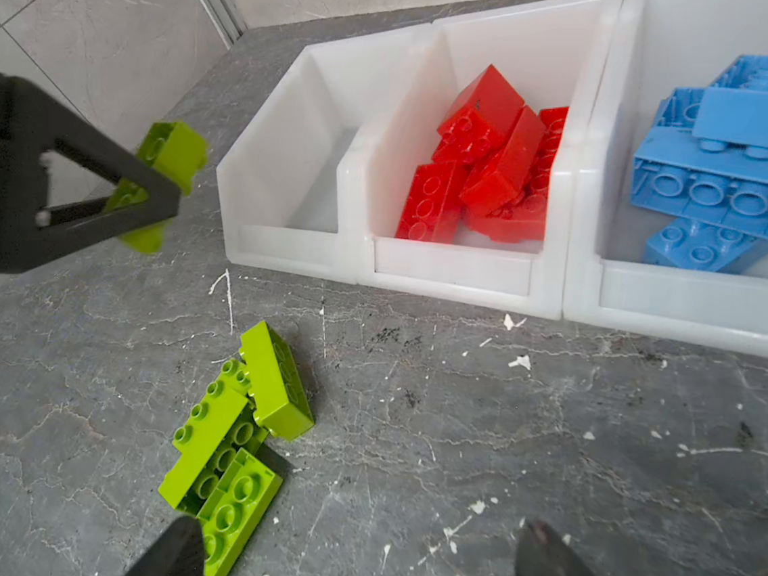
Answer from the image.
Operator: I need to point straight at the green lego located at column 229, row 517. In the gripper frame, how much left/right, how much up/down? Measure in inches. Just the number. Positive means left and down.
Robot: [2.8, 5.4]
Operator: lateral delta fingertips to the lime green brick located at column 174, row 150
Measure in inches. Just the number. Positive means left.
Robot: 3.6
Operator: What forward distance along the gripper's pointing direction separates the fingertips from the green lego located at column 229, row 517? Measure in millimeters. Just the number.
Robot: 107
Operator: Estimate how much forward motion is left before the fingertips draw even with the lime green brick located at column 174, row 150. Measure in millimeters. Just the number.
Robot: 170
